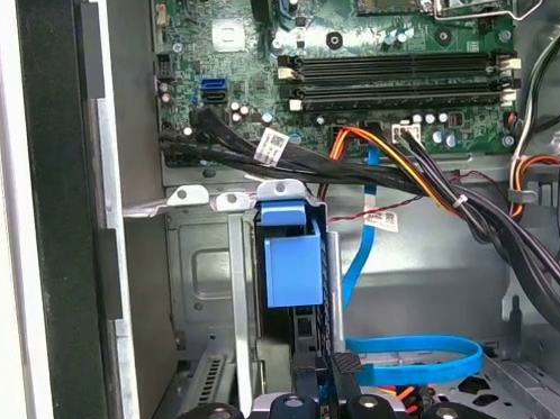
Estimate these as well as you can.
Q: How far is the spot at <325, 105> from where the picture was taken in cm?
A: 28.5
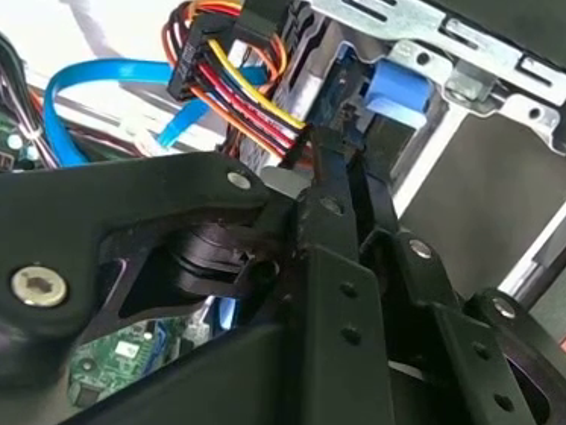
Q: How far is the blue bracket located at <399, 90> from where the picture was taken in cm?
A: 15.7
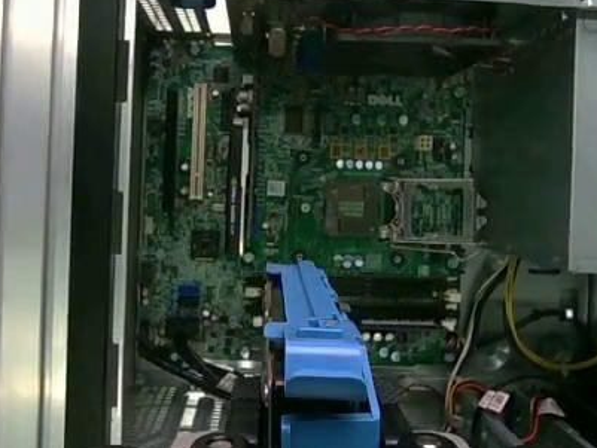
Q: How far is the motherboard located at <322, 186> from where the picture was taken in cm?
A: 44.9
